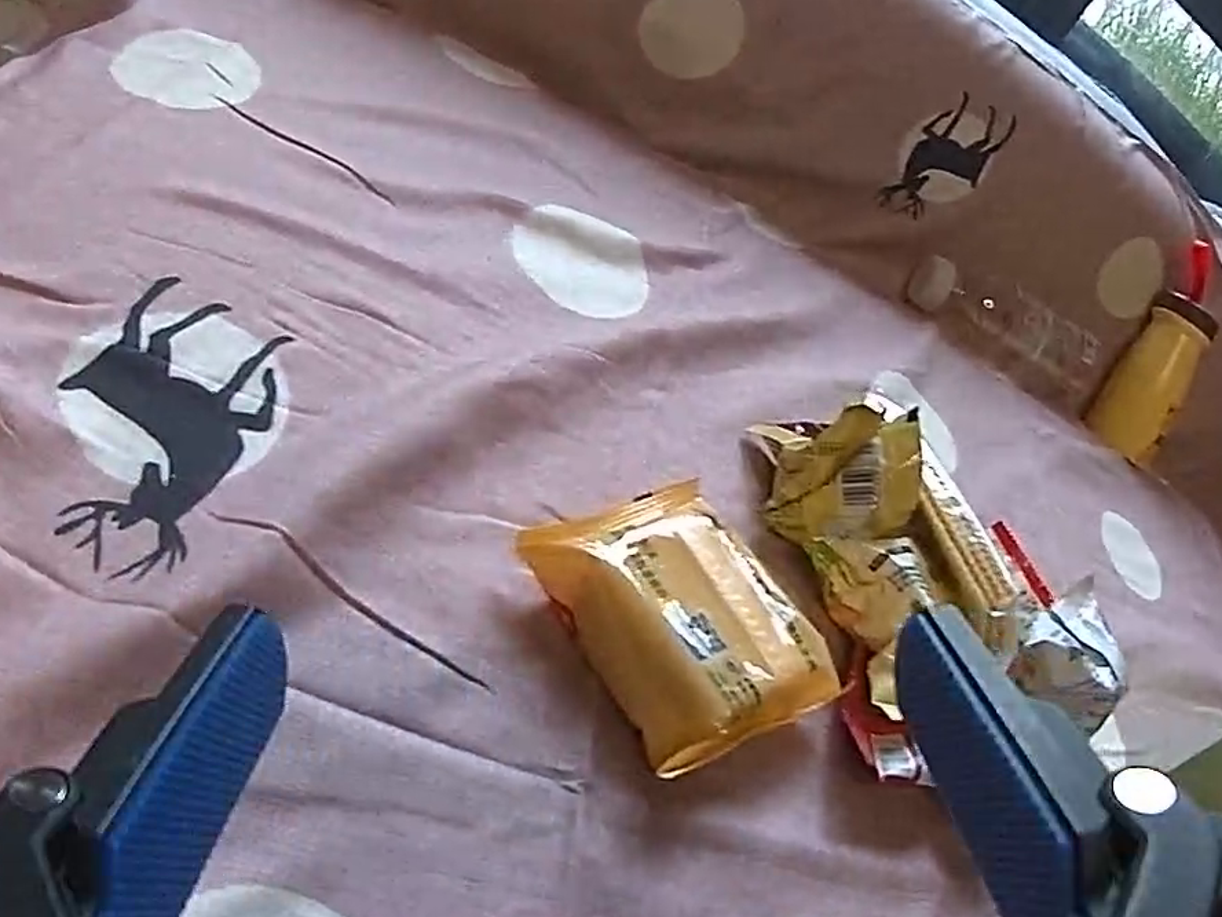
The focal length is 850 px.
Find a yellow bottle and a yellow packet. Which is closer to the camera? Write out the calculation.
Yellow bottle: pixel (1144, 391), depth: about 56.1 cm
Yellow packet: pixel (684, 628), depth: about 22.9 cm
Compare the depths: 22.9 < 56.1
Answer: yellow packet
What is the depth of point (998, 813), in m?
0.075
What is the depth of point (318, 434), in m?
0.241
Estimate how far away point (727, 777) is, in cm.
23.2
